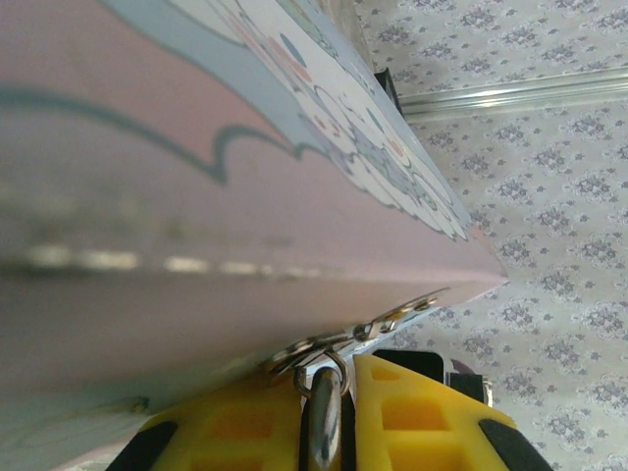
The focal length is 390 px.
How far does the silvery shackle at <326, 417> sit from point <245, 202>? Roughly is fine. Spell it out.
four centimetres
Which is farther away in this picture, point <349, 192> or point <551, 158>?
point <551, 158>
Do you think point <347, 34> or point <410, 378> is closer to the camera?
point <410, 378>
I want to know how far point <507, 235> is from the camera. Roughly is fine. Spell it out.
seventy-one centimetres
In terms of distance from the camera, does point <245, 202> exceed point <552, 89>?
no
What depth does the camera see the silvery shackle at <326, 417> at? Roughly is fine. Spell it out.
six centimetres
